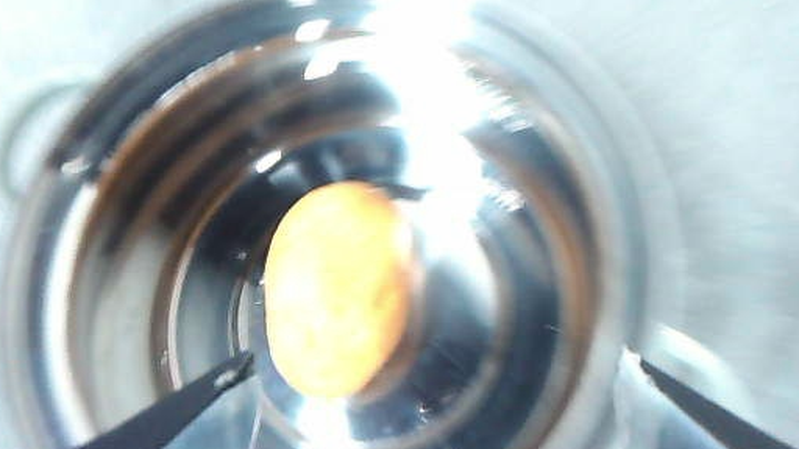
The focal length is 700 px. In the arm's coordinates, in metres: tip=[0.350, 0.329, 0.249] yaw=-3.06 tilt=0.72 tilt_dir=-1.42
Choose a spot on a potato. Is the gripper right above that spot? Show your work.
Potato: at (340, 287)
Spot straight below the gripper: (460, 440)
Offset right in the image ≈ -0.043 m
Offset up in the image ≈ 0.050 m
Image right, in the arm's axes = (cos(yaw), sin(yaw)) = (cos(-3.06), sin(-3.06)) = (-0.997, -0.082)
Image up, in the arm's axes = (-sin(yaw), cos(yaw)) = (0.082, -0.997)
Move = offset right × image right + offset up × image up = -0.043 × (-0.997, -0.082) + 0.050 × (0.082, -0.997) = (0.047, -0.046) m
Target = tip + move = (0.350, 0.329) + (0.047, -0.046) = (0.397, 0.283) m
Distance to move = √(0.047² + (-0.046)²) = 0.066 m
Lined up (within 0.02 m)? 0.066 ≥ 0.02, so no
